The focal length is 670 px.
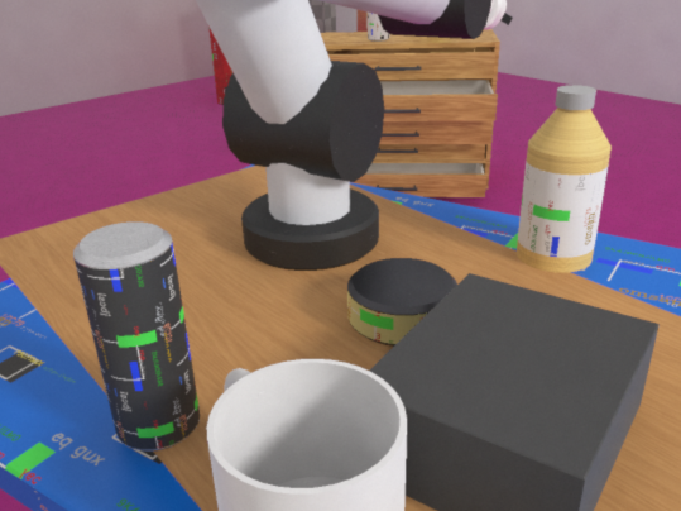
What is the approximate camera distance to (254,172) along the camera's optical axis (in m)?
0.85

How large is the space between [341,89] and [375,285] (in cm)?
16.3

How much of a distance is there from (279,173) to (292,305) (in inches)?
4.88

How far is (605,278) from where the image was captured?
22.95 inches

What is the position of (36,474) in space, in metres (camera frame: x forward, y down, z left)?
(0.392, 0.130, 0.181)

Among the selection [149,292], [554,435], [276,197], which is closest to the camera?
[554,435]

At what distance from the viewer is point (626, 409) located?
0.37 meters

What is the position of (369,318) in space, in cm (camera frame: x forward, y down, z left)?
(49.4, 4.6, -2.1)

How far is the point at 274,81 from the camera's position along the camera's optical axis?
0.53m

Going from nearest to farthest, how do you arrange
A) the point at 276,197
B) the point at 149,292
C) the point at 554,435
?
the point at 554,435
the point at 149,292
the point at 276,197

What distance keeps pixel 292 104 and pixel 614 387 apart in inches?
12.90

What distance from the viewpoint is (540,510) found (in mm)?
319

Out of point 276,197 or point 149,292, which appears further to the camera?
point 276,197

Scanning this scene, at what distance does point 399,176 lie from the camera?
2306 millimetres

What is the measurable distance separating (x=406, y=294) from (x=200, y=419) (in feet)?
0.57

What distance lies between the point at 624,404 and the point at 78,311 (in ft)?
1.38

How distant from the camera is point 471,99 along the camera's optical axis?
2.06 metres

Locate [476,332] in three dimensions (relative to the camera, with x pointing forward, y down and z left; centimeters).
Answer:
(40.3, 4.6, -8.2)

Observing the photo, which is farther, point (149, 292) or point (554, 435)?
point (149, 292)

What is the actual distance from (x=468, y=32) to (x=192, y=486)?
610 millimetres

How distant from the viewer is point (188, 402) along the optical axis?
406 millimetres

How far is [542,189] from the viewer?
57.0cm
